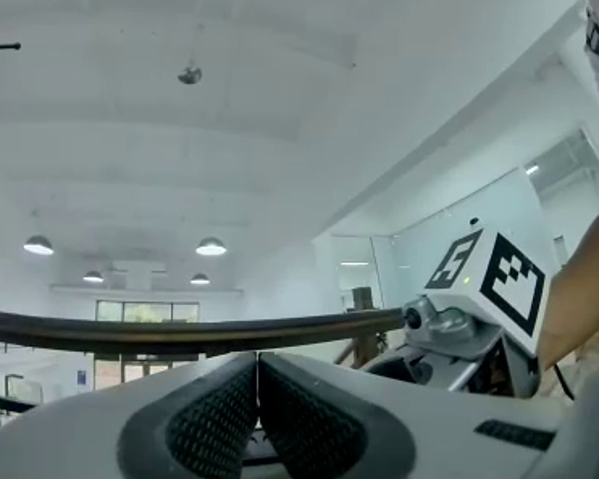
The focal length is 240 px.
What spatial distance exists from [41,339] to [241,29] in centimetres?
310.1

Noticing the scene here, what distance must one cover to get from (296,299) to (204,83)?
410.4 centimetres

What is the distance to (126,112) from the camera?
269.1 centimetres

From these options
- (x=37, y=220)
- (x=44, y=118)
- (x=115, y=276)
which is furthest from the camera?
(x=115, y=276)

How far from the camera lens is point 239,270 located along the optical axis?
7.382 metres

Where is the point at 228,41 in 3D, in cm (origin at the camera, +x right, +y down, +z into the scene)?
(-71.2, -224.5, 222.2)

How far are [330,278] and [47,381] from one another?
850.3 centimetres

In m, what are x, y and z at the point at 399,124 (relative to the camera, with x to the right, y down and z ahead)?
(1.025, -1.132, 2.302)

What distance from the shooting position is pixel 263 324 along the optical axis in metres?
0.591

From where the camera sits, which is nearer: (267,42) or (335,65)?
(267,42)

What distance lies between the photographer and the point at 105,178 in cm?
375.8

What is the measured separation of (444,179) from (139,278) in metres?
7.543

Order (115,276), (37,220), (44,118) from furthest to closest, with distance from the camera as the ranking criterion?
(115,276), (37,220), (44,118)

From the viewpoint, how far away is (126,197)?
425.6cm

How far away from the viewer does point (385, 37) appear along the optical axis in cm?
227.3

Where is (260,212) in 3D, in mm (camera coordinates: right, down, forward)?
(-933, -674, 5890)

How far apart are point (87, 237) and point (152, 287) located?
2462 mm

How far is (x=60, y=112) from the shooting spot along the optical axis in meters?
2.238

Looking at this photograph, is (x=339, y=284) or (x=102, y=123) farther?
(x=339, y=284)

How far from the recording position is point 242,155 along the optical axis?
163.80 inches

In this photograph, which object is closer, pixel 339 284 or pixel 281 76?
pixel 281 76

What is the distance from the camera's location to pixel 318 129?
3.577 meters

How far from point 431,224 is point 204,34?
450.8cm
